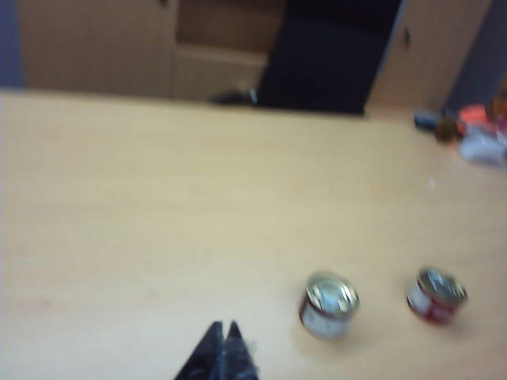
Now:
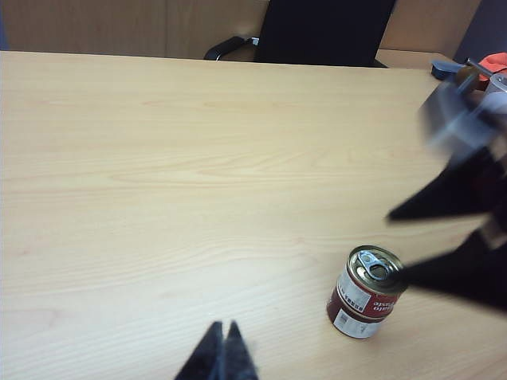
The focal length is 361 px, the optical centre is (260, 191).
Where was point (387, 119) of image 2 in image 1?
[370, 159]
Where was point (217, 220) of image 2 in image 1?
[206, 235]
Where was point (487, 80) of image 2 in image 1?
[464, 128]
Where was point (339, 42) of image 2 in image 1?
[330, 95]
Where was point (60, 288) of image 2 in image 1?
[60, 283]
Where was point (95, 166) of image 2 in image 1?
[99, 186]
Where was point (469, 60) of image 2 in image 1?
[447, 111]
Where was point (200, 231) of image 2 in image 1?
[190, 243]
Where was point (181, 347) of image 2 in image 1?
[165, 337]
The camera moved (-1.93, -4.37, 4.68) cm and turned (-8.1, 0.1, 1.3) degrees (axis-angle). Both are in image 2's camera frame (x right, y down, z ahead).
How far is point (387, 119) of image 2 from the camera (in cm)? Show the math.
Same point in image 1: (370, 159)
Lens distortion: small
Without the rotation = (370, 159) rotated by (8.1, -0.1, -1.3) degrees = (371, 104)
Shift in x = 371 - 387 = -16 px
Pixels from centre = 371 - 260 = 111 px
Depth = (focal length · move right - pixels from centre · move ahead) / shift = (361 · (-1.93) - 111 · 4.68) / (-16) = (-696.73 - 519.48) / (-16) = -1216.21 / (-16) = 76.0 cm
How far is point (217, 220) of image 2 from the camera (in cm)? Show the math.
Same point in image 1: (206, 235)
Lens distortion: small
Without the rotation = (206, 235) rotated by (8.1, -0.1, -1.3) degrees = (206, 185)
Shift in y = 185 - 220 = -35 px
Pixels from centre = 185 - 191 = -6 px
Depth = (focal length · move down - pixels from centre · move ahead) / shift = (361 · (-4.37) - (-6) · 4.68) / (-35) = (-1577.57 - (-28.08)) / (-35) = -1549.49 / (-35) = 44.3 cm
